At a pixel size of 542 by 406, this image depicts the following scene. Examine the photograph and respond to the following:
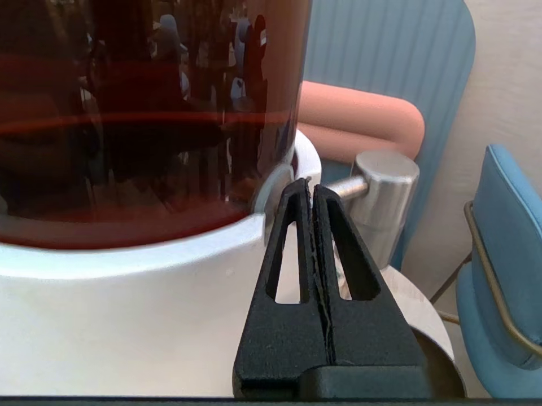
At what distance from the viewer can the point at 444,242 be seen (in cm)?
117.9

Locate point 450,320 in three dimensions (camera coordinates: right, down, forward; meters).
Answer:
(0.643, 0.419, 1.297)

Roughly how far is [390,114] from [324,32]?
0.888ft

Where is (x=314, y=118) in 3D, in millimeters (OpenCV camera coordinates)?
(118, -230, 1005)

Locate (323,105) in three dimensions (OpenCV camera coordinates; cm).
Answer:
(13.9, -26.1, 98.1)

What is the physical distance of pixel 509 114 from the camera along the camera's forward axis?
36.98 inches

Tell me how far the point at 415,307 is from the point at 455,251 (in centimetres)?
84.7

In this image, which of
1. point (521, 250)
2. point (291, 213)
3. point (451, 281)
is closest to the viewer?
point (291, 213)

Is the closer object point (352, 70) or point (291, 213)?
point (291, 213)

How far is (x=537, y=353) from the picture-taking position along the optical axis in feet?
1.991

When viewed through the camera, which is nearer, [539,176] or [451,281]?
[539,176]

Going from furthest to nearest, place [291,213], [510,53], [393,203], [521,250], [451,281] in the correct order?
[451,281], [510,53], [521,250], [393,203], [291,213]

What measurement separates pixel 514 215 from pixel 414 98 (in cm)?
42.6

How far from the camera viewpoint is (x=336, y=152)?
1028 mm

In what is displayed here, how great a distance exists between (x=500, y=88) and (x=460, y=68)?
0.118m

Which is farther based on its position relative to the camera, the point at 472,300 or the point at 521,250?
the point at 472,300

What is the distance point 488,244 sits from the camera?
2.658ft

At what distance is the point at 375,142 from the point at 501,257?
1.404 ft

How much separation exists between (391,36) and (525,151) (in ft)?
1.558

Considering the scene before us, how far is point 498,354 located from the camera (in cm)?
74.7

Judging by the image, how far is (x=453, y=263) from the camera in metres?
1.213

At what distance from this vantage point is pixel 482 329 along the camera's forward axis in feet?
2.718

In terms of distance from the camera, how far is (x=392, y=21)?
891mm
